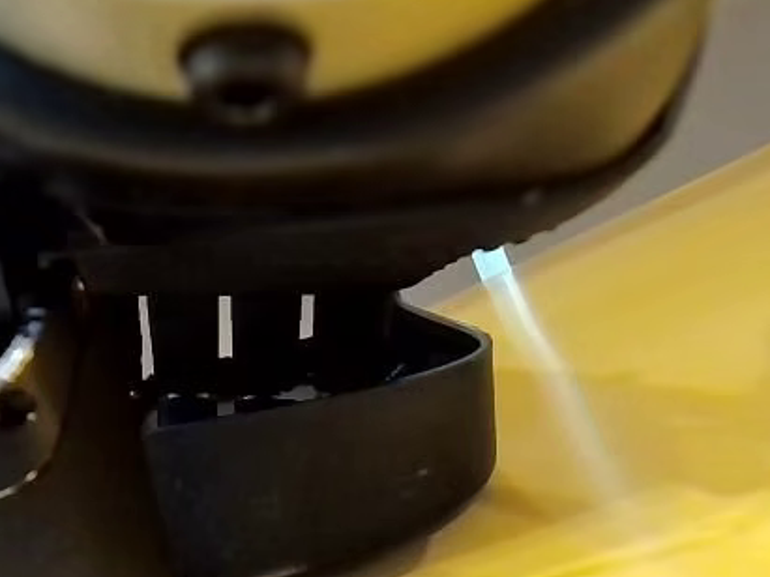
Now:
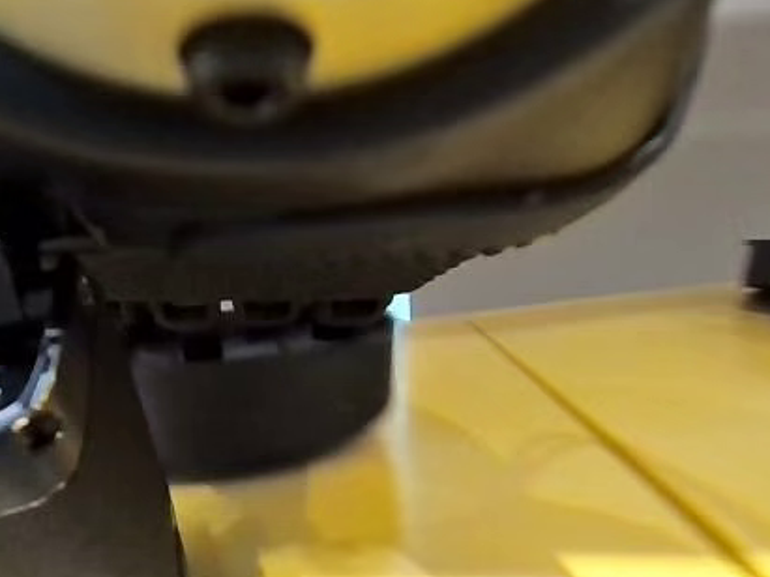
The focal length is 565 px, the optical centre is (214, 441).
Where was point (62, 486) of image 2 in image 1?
on the gripper
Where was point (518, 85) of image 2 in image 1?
on the gripper
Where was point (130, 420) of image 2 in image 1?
on the gripper
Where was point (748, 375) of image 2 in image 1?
out of view
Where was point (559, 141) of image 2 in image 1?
on the gripper
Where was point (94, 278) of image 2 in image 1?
on the gripper
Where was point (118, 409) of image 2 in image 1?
on the gripper
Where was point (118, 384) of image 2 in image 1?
on the gripper
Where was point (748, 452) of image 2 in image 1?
out of view
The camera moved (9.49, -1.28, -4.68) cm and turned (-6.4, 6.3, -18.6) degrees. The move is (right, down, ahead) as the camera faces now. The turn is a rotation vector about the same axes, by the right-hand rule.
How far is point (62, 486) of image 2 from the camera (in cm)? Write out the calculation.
In image 1: it moves with the camera, so can't triangulate
Depth by eye ≈ 5.3 cm
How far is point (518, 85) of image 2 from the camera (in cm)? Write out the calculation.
In image 1: it moves with the camera, so can't triangulate
Depth by eye ≈ 4.4 cm
